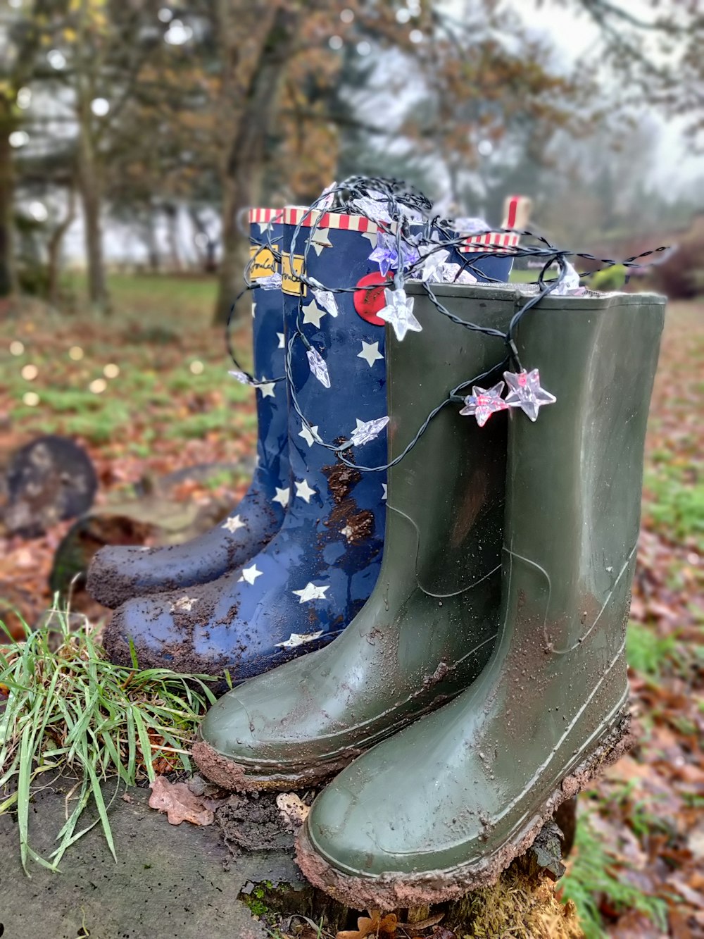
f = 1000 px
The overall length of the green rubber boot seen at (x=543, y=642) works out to 0.35 m.
